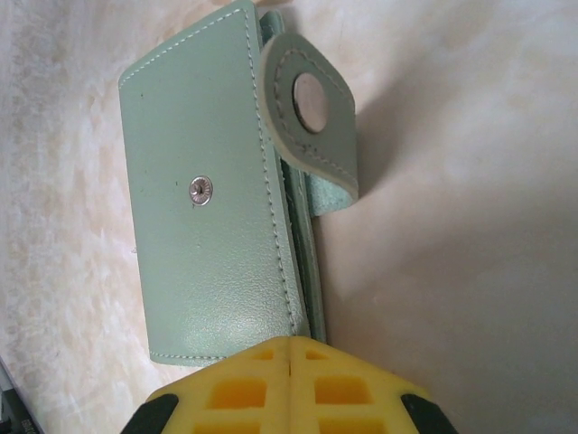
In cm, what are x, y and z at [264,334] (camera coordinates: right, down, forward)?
(-0.7, 3.0, 9.6)

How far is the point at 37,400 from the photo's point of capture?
0.31 meters

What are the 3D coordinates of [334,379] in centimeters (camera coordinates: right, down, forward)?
(0.9, 3.2, 7.1)

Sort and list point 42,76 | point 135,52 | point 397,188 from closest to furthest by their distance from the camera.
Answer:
point 397,188, point 135,52, point 42,76

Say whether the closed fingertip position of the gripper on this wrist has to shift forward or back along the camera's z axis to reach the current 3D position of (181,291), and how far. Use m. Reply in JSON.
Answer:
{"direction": "forward", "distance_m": 0.022}

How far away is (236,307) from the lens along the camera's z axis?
0.332ft

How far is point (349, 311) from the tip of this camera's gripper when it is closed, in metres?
0.02

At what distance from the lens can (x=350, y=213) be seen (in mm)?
93

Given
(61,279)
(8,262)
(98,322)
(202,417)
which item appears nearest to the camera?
(202,417)

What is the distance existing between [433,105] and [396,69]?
0.045 feet

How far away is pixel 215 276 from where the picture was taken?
0.11 m

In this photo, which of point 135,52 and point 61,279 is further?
point 61,279

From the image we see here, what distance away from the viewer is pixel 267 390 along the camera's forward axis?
0.07 m

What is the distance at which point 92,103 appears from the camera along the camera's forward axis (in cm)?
21.9

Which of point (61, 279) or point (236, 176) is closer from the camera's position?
point (236, 176)

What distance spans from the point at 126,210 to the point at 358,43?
0.475 ft

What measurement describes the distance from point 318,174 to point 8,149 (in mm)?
462

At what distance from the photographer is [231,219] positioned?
0.10 metres

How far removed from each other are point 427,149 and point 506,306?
0.04 m

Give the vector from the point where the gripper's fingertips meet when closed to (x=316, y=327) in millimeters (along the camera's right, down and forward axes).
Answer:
(7, -7, 1)

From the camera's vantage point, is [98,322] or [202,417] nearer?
[202,417]

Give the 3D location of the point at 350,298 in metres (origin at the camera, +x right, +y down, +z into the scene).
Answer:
(0.016, 0.020, 0.093)

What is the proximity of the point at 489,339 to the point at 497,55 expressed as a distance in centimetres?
5.7

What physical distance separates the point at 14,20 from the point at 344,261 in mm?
457

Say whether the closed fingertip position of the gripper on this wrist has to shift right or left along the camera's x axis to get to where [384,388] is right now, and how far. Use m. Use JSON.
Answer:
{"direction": "right", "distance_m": 0.017}

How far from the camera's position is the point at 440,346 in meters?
0.08

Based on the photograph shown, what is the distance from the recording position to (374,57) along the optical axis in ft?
0.29
